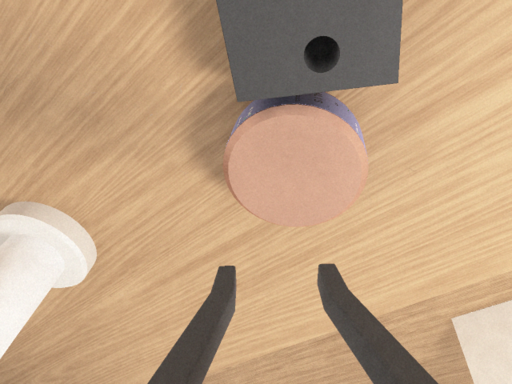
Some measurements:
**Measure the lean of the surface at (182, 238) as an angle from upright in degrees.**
90 degrees

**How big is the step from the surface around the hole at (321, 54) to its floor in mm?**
28 millimetres

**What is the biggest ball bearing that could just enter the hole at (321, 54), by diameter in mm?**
17 millimetres

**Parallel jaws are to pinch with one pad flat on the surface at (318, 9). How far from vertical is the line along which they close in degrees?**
0 degrees

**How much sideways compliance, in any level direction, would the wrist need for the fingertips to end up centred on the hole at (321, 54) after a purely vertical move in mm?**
82 millimetres

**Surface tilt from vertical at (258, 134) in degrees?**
90 degrees

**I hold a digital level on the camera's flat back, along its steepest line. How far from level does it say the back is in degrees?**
37 degrees

